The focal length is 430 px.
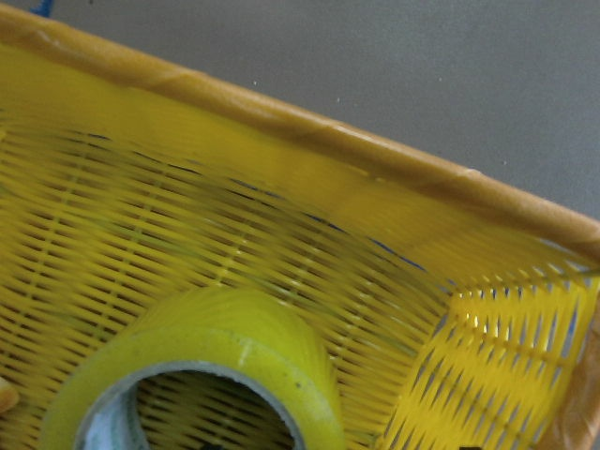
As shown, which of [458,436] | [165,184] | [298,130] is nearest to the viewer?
[298,130]

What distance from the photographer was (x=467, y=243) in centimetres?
15.5

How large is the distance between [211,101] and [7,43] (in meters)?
0.068

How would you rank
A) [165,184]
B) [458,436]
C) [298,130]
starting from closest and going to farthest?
[298,130] → [458,436] → [165,184]

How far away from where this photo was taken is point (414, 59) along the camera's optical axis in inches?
7.59

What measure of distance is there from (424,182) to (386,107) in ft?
0.246

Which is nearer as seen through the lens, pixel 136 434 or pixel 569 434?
pixel 569 434

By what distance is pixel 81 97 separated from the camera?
154 millimetres

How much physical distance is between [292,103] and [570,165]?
12.7 centimetres

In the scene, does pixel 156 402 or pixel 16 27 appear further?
pixel 156 402

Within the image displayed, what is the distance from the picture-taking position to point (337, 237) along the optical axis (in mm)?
187

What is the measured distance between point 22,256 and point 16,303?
2.1 centimetres

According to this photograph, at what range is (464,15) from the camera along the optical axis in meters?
0.191

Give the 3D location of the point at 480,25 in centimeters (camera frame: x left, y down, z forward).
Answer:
(-7.9, -8.7, 19.1)

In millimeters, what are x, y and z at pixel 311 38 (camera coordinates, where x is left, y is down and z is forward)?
(-5, -83, 194)

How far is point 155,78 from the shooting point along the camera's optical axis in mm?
128

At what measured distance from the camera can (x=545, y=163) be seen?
19.4cm

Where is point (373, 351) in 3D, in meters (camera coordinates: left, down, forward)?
(-0.032, 0.057, 0.192)

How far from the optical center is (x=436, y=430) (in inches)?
6.86

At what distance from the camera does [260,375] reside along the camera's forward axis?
14.2 centimetres

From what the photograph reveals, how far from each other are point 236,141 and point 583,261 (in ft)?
0.388

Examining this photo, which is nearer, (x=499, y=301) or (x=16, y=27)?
(x=16, y=27)

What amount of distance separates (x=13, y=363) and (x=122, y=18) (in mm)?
165
